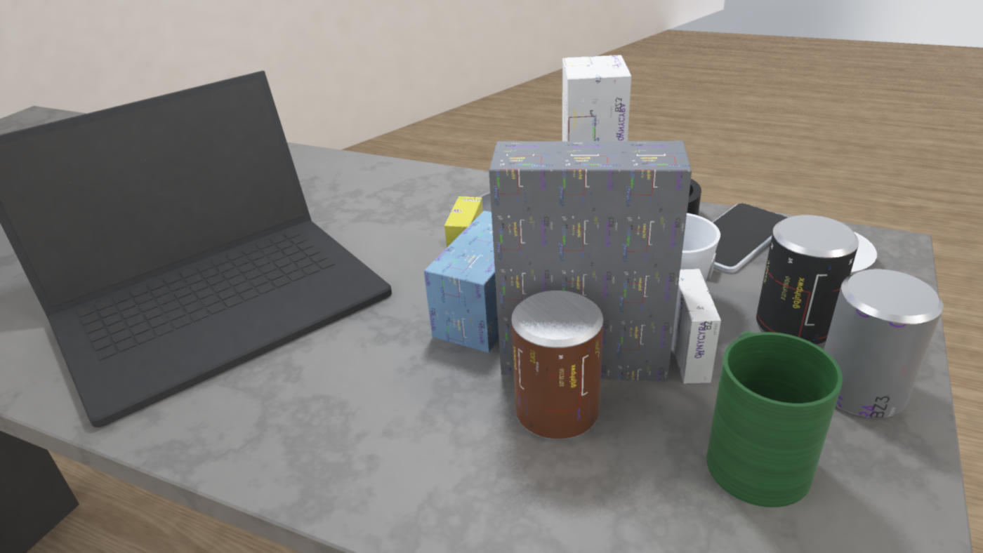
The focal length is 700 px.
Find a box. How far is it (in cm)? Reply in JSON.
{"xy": [594, 240], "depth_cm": 57.6}
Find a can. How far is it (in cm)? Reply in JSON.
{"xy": [805, 276], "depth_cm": 63.6}
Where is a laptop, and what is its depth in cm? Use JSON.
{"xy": [171, 241], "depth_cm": 83.2}
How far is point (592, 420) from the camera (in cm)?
60.0
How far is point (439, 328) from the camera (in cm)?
71.4
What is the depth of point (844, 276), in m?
0.638
